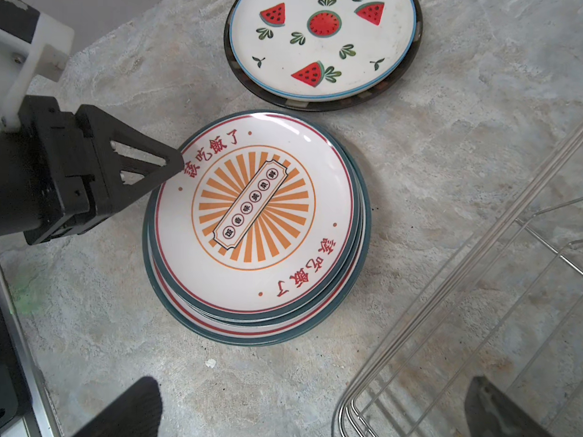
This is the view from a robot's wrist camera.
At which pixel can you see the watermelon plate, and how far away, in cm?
(321, 22), 36.4cm
